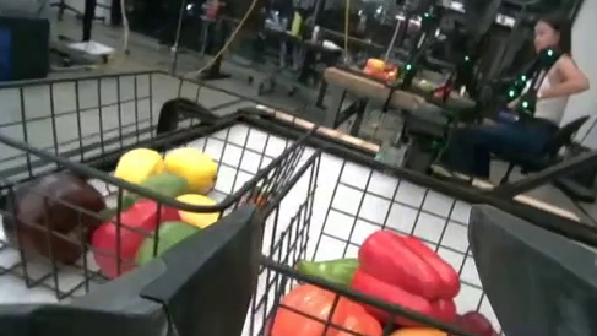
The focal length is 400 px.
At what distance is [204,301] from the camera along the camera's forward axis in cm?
7.2

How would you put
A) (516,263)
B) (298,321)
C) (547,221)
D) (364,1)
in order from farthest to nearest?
(364,1) > (547,221) > (298,321) > (516,263)

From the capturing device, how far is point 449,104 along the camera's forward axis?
2.271 ft

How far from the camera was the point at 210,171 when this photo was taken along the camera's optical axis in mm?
484

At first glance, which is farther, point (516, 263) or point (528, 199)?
point (528, 199)

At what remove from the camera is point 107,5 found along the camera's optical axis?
4.332 metres

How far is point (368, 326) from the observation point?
0.242 m

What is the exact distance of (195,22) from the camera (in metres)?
4.085

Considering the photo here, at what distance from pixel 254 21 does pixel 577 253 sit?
4.122 meters

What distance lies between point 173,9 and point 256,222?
456.3 centimetres

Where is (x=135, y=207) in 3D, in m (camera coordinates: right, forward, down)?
(-0.126, 0.320, 0.031)

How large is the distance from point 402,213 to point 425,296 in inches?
12.42

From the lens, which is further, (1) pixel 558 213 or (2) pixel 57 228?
(1) pixel 558 213

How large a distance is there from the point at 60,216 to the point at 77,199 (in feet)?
0.055

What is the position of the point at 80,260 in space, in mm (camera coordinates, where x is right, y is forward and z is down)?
(-179, 342, 76)

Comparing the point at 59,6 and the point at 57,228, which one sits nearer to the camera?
the point at 57,228

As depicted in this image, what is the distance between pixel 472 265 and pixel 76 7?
4.672 m

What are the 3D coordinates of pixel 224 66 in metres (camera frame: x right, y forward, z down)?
(-0.793, 4.364, -1.104)

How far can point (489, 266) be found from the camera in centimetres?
9.1

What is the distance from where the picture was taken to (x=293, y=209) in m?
0.527

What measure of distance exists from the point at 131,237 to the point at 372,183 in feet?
1.518

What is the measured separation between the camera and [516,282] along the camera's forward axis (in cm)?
8.1

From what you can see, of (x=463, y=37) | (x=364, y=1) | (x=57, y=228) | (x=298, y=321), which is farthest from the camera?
(x=364, y=1)
